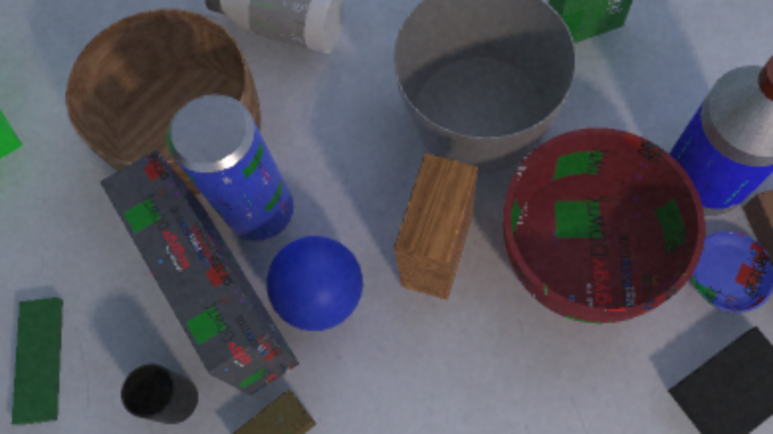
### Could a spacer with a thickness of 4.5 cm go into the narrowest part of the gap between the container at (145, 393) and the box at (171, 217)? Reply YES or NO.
NO

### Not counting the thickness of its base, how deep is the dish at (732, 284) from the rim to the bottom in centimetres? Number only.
0.8

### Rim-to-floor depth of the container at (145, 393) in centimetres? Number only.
4.6

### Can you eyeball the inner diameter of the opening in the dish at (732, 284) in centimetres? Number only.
5.9

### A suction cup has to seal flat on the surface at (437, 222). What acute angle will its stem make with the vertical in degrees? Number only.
0

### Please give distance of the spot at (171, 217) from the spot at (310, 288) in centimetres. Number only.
9.7

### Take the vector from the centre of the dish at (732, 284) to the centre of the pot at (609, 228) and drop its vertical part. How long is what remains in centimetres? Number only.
10.6

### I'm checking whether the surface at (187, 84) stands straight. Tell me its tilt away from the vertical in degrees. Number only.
90

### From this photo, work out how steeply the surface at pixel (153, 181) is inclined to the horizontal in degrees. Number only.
0

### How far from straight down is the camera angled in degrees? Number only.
21

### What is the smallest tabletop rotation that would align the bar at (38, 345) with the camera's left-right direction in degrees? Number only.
84

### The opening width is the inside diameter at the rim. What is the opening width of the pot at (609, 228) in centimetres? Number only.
12.9

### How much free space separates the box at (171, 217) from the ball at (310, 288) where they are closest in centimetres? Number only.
0.7

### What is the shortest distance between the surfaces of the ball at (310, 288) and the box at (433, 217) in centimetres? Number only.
2.6

